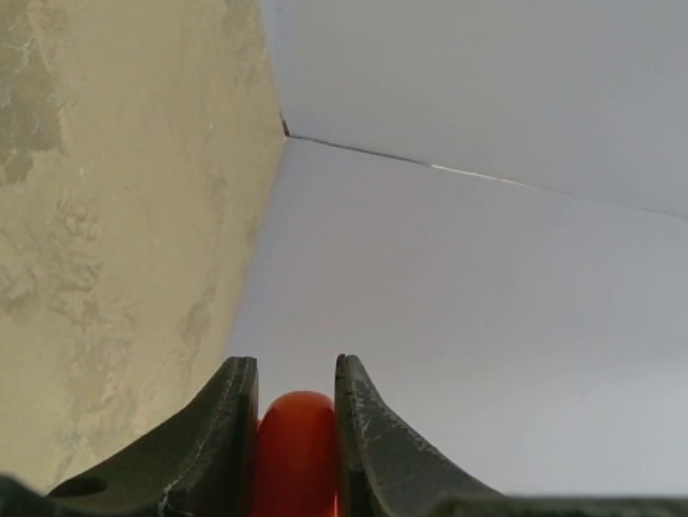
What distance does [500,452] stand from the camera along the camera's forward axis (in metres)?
0.754

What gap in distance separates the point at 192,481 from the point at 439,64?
0.642 m

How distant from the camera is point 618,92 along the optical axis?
2.092 feet

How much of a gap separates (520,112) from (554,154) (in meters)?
0.100

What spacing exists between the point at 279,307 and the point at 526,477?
1.238 ft

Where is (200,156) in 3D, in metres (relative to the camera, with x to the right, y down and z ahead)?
(-0.124, -0.088, 0.520)

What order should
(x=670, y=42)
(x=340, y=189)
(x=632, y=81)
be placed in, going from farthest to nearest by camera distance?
(x=340, y=189)
(x=632, y=81)
(x=670, y=42)

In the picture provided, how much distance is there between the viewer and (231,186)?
632 millimetres

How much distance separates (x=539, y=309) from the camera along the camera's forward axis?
2.667 ft

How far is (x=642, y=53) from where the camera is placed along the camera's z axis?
22.82 inches

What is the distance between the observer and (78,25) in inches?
11.90

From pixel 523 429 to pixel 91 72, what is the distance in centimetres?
65.2

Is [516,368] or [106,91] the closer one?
[106,91]

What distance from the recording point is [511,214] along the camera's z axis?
85.7 centimetres

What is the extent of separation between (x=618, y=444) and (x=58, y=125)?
734 millimetres

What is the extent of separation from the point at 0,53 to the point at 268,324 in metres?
0.577

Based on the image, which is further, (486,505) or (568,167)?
(568,167)

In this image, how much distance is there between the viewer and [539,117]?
71.0cm

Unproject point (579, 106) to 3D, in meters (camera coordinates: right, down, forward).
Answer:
(0.260, -0.167, 0.674)

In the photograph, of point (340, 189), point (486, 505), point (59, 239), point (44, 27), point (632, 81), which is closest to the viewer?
point (486, 505)

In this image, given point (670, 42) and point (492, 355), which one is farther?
point (492, 355)

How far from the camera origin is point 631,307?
0.815 m

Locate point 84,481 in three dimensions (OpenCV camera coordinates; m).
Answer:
(-0.032, 0.028, 0.073)
